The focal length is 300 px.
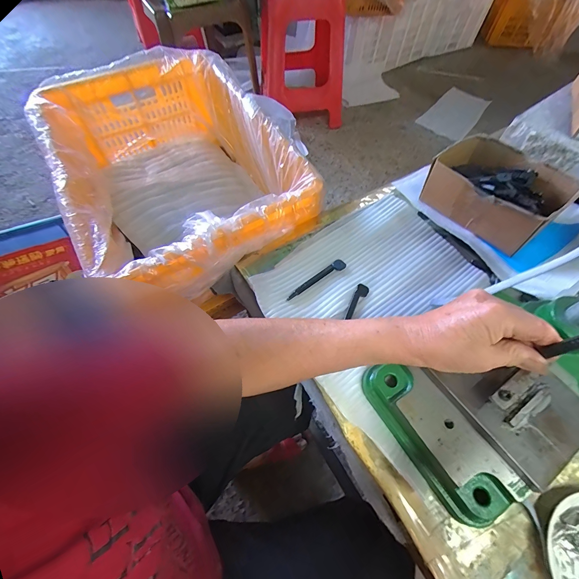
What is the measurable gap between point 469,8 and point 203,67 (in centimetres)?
157.1

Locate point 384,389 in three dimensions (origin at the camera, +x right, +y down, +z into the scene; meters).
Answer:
(0.099, 0.105, 0.316)

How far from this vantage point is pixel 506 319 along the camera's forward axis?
0.747 ft

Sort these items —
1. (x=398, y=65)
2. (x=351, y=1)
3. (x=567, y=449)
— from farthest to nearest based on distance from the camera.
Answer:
(x=398, y=65), (x=351, y=1), (x=567, y=449)

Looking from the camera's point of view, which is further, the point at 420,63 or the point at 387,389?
the point at 420,63

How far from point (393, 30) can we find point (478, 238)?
140.5 cm

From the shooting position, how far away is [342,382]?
0.335 metres

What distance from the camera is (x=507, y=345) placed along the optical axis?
24.9 centimetres

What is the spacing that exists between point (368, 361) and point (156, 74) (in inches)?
26.09

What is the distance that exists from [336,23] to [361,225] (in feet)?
3.334

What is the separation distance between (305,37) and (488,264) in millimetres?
1323

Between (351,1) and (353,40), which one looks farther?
(353,40)

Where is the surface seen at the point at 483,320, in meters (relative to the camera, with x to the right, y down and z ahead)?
(0.148, 0.023, 0.232)

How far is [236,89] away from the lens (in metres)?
0.562

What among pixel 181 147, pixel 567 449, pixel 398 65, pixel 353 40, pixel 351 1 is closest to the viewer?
pixel 567 449

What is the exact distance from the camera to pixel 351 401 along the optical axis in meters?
0.326

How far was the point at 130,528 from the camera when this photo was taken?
210 millimetres

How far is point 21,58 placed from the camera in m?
1.132

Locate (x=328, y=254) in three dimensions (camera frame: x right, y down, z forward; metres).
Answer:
(0.054, -0.050, 0.426)

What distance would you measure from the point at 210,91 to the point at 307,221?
36.9 cm

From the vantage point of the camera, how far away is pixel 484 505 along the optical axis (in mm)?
265

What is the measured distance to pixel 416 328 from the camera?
259 mm

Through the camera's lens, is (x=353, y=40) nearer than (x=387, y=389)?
No
